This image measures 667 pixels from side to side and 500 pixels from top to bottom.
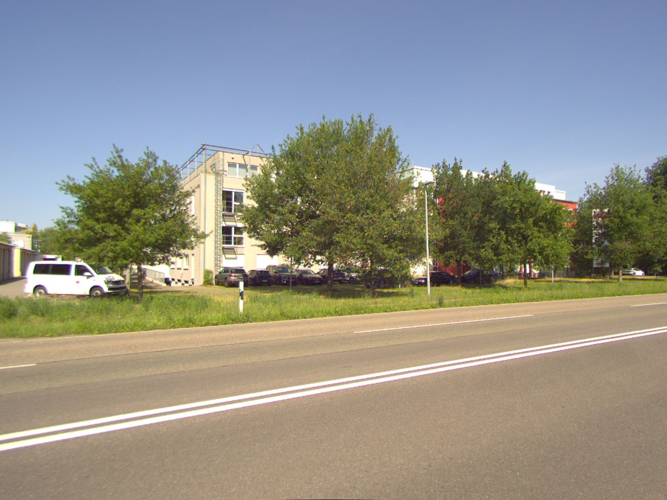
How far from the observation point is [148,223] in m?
17.8

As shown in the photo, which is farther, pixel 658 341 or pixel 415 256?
pixel 415 256

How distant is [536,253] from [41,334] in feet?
92.9

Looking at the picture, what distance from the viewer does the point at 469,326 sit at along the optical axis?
922cm

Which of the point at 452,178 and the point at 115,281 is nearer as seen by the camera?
the point at 115,281

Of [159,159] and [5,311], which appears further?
[159,159]

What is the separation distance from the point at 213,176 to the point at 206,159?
23.1ft

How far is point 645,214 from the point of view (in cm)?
3885

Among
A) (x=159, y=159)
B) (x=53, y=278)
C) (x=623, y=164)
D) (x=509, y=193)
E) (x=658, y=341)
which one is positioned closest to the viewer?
(x=658, y=341)

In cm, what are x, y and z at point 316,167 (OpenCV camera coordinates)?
(-102, -469, 2426)

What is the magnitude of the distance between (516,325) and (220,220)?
3603cm

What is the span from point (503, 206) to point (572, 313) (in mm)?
22199

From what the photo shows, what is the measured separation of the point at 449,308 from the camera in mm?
13260

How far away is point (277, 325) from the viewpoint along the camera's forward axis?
31.6ft

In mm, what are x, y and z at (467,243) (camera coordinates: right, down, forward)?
(11360, -518, 34708)

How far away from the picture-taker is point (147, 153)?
18.0 m

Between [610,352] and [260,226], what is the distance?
964 inches

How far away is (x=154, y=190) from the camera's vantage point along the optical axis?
17267 mm

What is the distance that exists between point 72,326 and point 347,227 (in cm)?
1420

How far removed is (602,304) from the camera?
1395cm

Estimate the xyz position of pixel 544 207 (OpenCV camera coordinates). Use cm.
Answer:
(1510, -291, 2947)

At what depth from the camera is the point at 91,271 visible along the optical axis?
21.8 metres

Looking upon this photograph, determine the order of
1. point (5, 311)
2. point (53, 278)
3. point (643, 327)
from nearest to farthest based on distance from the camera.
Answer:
point (643, 327)
point (5, 311)
point (53, 278)
